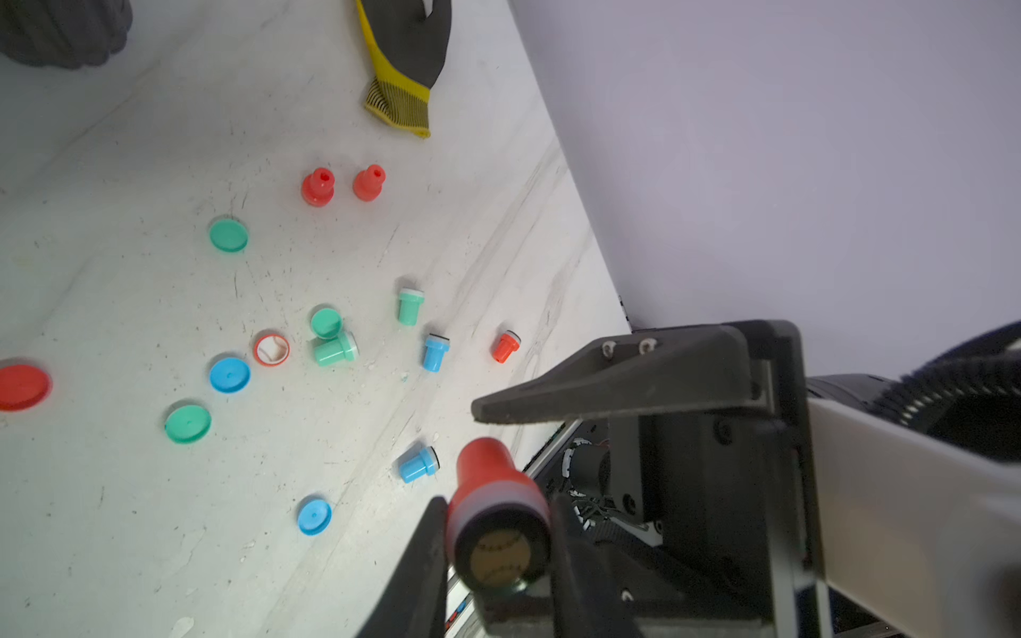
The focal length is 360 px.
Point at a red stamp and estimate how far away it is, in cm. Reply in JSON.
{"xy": [496, 519], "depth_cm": 8.2}
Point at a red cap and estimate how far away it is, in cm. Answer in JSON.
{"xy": [271, 348], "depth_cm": 30.3}
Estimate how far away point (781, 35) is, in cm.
41.5
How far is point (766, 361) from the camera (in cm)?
12.1
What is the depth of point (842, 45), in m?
0.39
